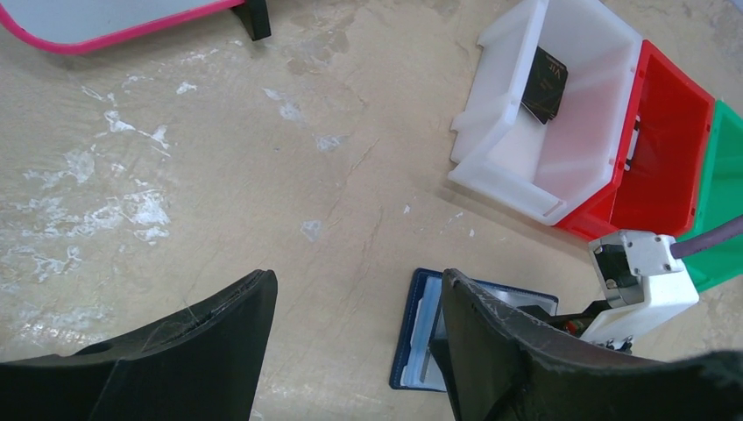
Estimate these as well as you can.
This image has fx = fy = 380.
(1) Should you shift left or right to be lined up with the black card? Return JSON.
Solution: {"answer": "right"}
